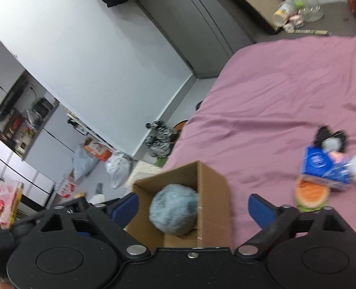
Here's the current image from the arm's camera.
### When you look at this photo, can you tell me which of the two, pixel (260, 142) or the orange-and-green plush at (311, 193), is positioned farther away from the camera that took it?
Looks like pixel (260, 142).

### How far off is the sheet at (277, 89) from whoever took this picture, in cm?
Roughly 36.9 cm.

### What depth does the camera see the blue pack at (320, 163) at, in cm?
The camera is 19.3 cm from the blue pack at (320, 163).

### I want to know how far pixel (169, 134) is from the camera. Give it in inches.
Estimated at 50.3 in.

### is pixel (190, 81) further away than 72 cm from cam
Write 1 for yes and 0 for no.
1

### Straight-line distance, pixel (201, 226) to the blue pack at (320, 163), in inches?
My estimate is 6.8 in.

